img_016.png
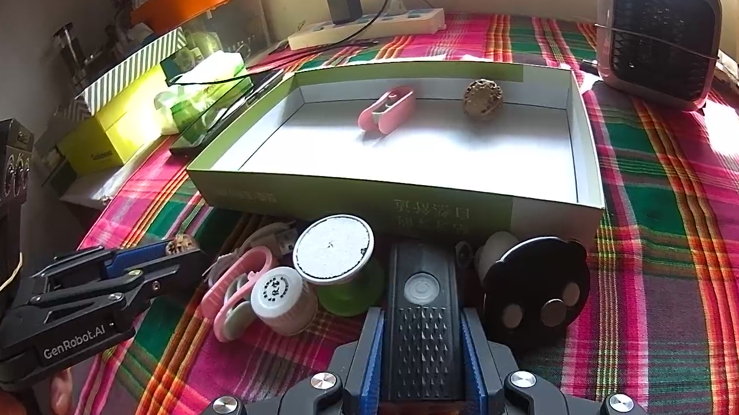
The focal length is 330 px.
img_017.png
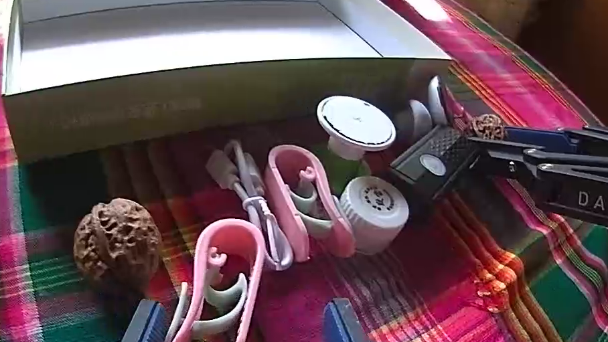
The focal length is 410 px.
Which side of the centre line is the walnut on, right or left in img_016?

right

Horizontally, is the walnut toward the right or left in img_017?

left

